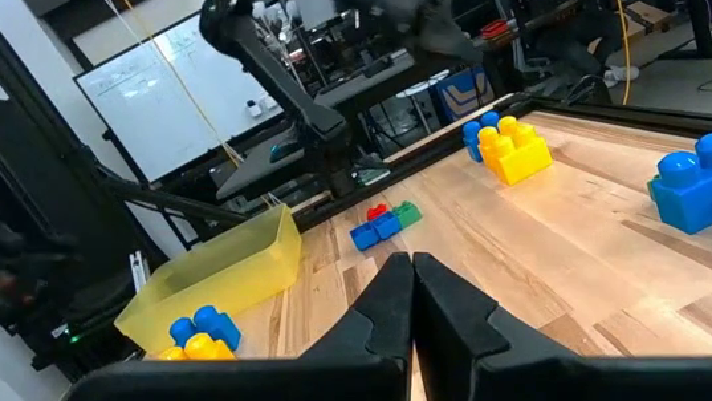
Input: Check whether the distance from the camera to the spot at (139, 114) exceeds 620 centimetres. (yes/no)
Output: No
Input: Tell me how far it is between the spot at (476, 19) and the spot at (676, 146). A rough figure will do. Say it as you would aloud.
Output: Four hundred two centimetres
Input: Find how much deeper the spot at (476, 19) is than the spot at (101, 97) in this image. A rough figure will do. Say it as you would aloud.
Output: Eighty-one centimetres
Input: Depth estimate for the spot at (350, 260), please. A rough figure will do. Say it as you would aloud.
Output: Fifty-seven centimetres
